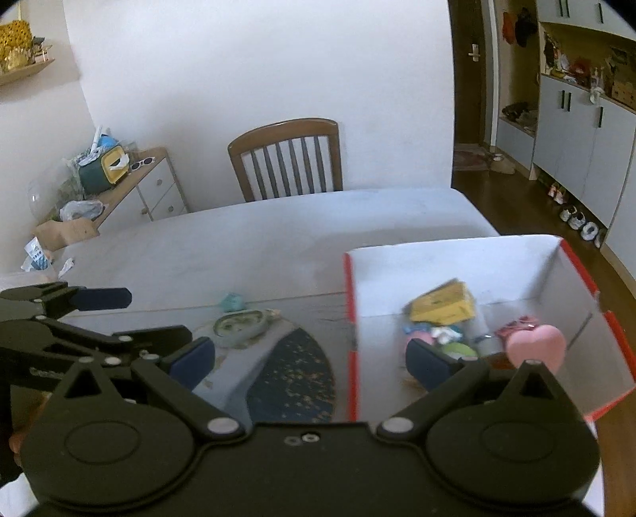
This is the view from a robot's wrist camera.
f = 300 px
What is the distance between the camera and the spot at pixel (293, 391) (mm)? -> Roughly 322 millimetres from the viewpoint.
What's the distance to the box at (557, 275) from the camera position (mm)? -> I'd say 293 millimetres.
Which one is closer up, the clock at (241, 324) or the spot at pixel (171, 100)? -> The clock at (241, 324), it seems.
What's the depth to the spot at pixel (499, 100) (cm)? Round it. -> I'd say 212 centimetres.
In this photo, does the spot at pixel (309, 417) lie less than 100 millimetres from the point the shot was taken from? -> nope
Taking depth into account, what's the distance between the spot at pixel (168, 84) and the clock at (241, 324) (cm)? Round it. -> Looks like 116 centimetres.
